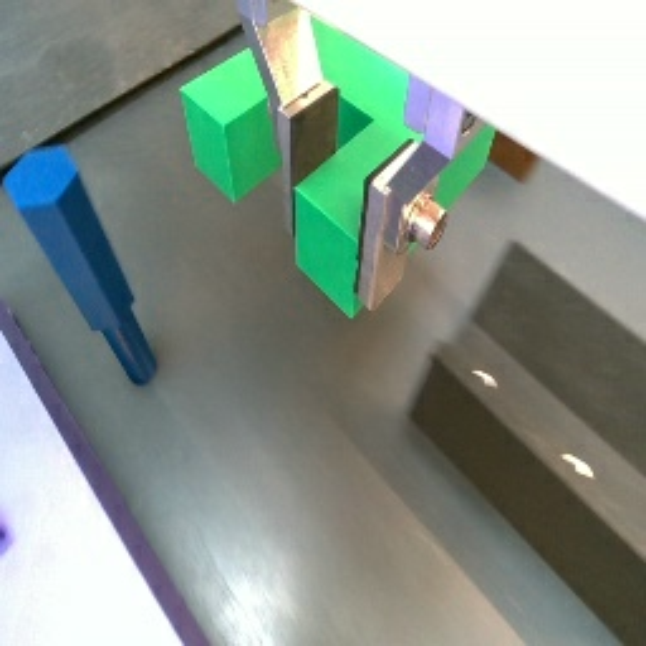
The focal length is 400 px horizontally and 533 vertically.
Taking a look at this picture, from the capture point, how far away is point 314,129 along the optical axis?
146mm

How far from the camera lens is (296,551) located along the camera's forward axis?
17.5 cm

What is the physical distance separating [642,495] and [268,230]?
223 millimetres

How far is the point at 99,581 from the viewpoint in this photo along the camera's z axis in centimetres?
12.0

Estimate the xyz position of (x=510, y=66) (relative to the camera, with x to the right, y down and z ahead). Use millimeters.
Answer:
(31, -31, 63)

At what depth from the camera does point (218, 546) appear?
175 mm

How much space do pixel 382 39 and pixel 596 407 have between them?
0.188 metres

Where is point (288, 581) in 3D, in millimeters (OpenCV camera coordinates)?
(-11, 83, 170)

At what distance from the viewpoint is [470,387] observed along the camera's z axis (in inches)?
6.23

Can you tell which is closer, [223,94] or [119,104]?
[223,94]

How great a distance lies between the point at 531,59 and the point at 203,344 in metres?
0.188

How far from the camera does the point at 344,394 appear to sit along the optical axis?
0.208 meters

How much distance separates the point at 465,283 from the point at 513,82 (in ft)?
0.622

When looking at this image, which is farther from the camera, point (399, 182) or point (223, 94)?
point (223, 94)

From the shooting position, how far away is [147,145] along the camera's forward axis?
284 mm

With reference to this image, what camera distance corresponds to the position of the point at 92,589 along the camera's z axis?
0.119m

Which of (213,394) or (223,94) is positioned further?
(213,394)

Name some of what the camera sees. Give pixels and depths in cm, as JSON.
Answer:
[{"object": "blue peg", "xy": [76, 253], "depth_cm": 13.7}]
